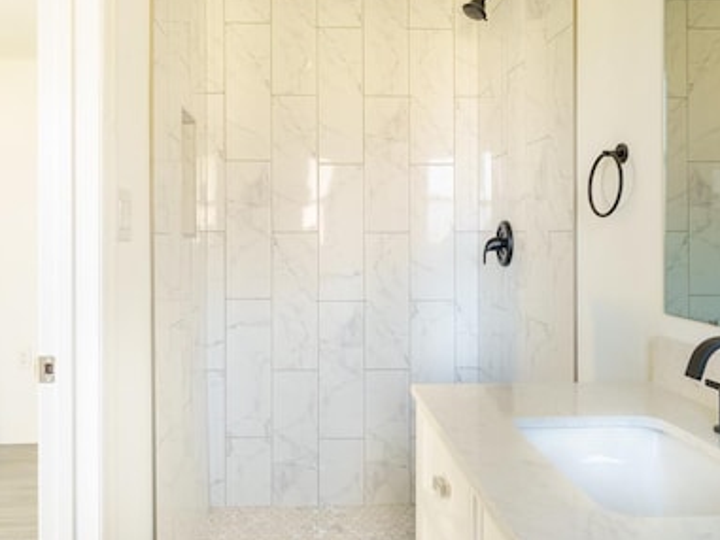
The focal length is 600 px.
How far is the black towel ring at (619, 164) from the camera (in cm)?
161.0
